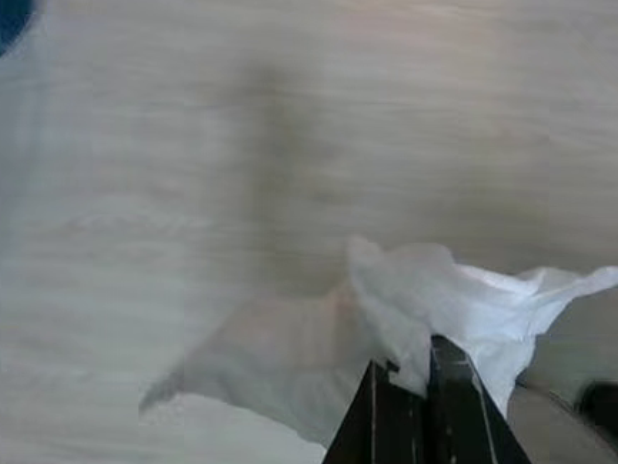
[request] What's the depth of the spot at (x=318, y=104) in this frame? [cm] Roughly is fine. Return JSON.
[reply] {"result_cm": 60}
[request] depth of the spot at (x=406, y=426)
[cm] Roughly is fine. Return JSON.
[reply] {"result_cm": 8}
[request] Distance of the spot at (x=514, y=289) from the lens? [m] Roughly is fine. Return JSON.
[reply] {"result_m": 0.12}
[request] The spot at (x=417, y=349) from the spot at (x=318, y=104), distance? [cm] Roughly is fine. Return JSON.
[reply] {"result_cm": 53}
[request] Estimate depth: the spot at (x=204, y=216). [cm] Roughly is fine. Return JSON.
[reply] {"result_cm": 59}
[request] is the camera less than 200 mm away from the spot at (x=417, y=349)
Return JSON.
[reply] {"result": true}
